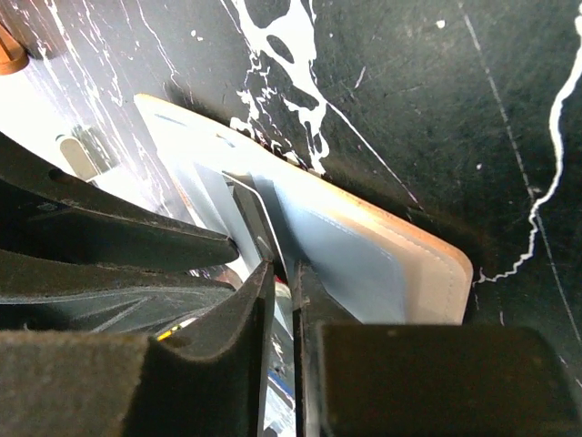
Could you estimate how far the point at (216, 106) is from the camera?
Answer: Approx. 141 millimeters
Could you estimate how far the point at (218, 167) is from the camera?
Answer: Approx. 157 millimeters
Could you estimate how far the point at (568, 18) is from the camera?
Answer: Approx. 49 millimeters
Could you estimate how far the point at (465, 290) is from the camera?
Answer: Approx. 88 millimeters
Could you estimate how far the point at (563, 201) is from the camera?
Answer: Approx. 62 millimeters
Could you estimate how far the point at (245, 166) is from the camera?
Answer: Approx. 139 millimeters
